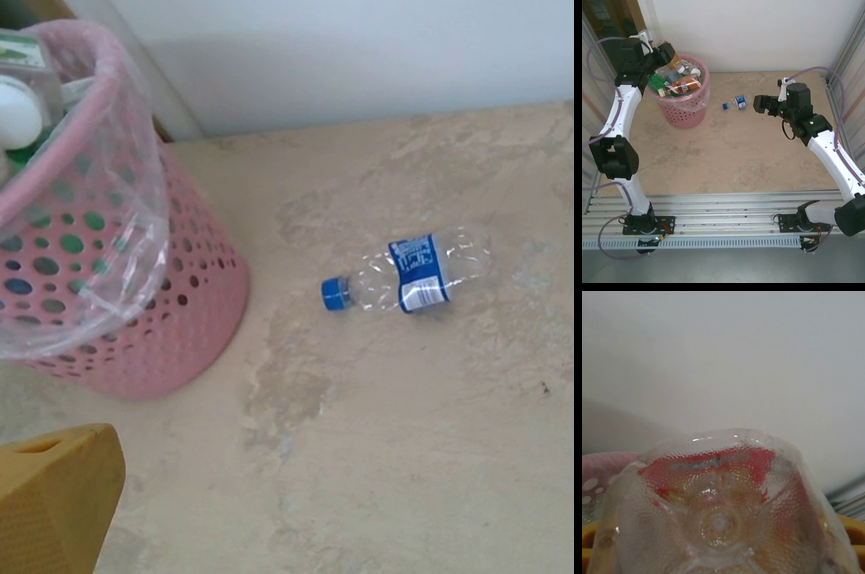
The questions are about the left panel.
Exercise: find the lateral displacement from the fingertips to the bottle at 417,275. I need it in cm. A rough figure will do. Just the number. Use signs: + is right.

4

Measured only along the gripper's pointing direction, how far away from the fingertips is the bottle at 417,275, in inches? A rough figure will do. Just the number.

12

